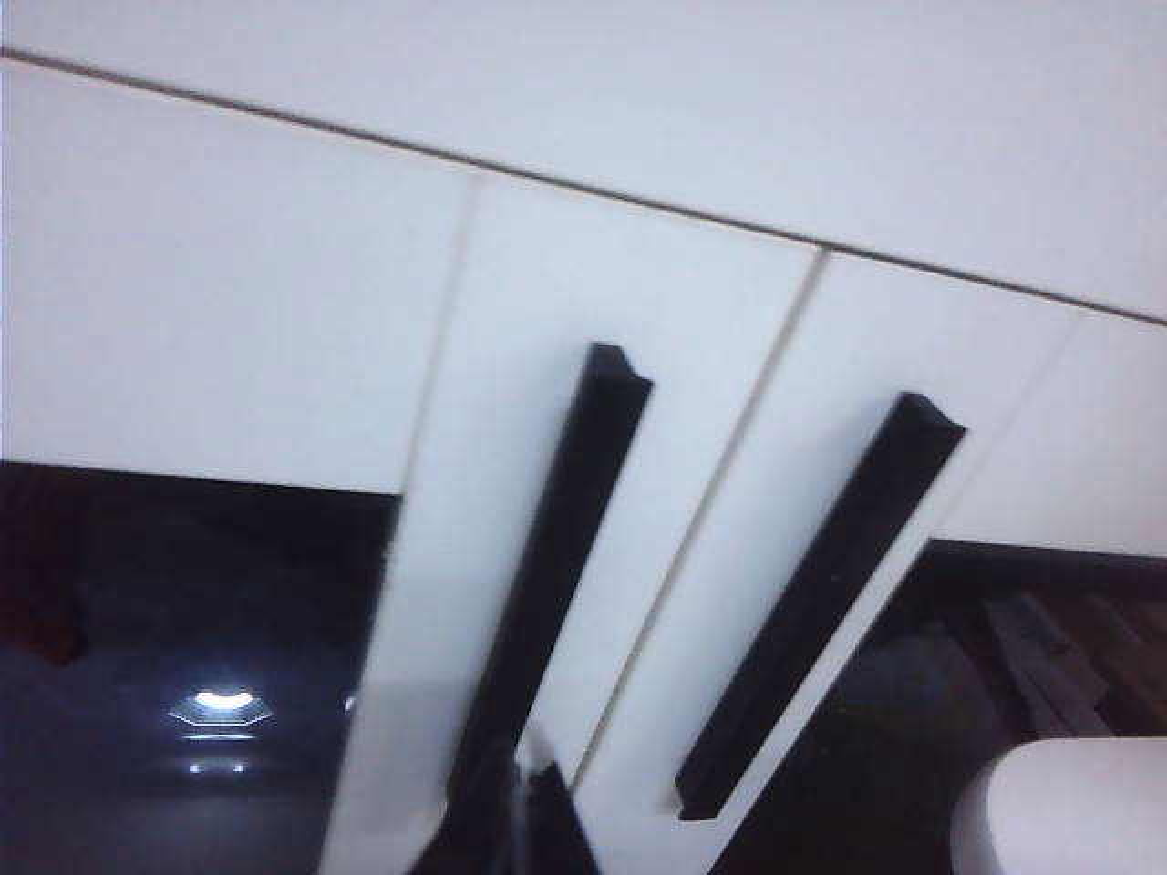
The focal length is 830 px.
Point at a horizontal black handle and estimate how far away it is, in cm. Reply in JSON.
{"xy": [918, 438], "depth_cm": 17.7}
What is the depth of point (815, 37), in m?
0.14
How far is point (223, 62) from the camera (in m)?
0.12
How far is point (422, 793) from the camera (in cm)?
22.8
